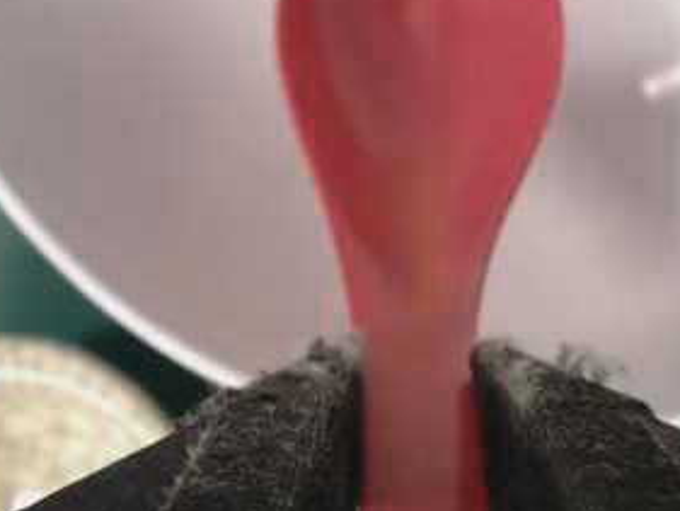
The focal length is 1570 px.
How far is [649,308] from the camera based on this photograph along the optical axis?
0.220 metres

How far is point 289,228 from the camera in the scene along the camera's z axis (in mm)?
234

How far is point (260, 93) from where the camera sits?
0.796 feet

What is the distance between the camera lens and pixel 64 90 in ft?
0.745

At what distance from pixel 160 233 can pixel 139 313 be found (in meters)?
0.014

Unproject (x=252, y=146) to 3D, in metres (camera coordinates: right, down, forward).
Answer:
(-0.013, -0.016, 0.239)

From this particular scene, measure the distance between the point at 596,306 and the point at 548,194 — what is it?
23 mm

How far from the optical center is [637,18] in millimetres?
246

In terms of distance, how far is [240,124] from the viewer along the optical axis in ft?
0.786

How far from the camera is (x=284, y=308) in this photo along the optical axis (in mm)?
224

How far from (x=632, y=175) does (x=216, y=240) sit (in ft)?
0.207

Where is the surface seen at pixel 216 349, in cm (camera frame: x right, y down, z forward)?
(-1.7, 1.3, 21.6)

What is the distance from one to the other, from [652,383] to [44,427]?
123 mm

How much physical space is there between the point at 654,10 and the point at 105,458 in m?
0.126

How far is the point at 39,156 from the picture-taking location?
223 mm

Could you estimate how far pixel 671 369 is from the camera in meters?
0.211

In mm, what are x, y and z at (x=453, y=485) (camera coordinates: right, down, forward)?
(11, 23, 153)
